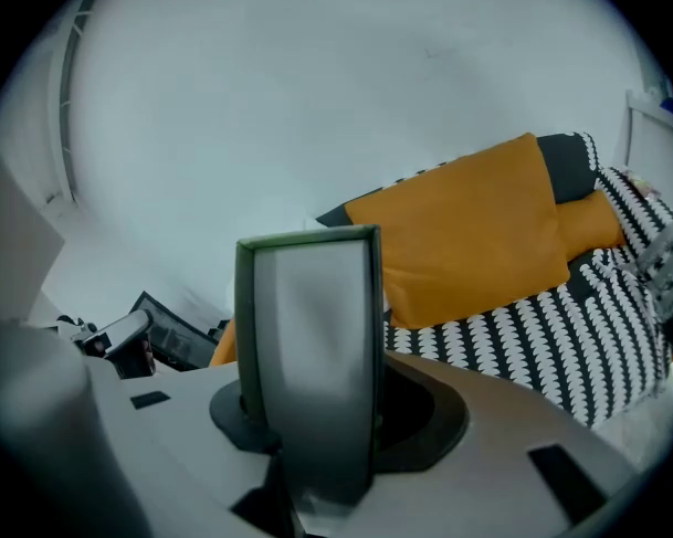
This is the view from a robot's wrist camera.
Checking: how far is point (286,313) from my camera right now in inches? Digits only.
3
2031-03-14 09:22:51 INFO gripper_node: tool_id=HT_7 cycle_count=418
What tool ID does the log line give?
The log line gives the tool ID as HT_7.
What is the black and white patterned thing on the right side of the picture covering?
A couch or bed
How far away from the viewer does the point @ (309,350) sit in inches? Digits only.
3
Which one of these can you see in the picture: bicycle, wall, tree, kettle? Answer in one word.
Wall
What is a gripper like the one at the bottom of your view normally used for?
Grasping and holding objects
